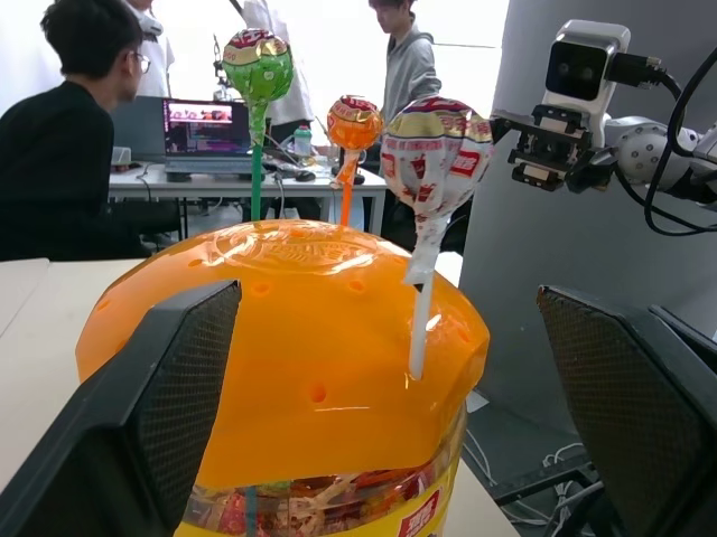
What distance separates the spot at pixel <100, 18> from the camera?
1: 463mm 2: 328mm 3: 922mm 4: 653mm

3: 922mm

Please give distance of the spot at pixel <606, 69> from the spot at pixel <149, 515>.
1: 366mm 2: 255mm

1: 366mm

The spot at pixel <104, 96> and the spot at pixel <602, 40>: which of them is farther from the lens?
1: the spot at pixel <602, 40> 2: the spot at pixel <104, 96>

2: the spot at pixel <104, 96>

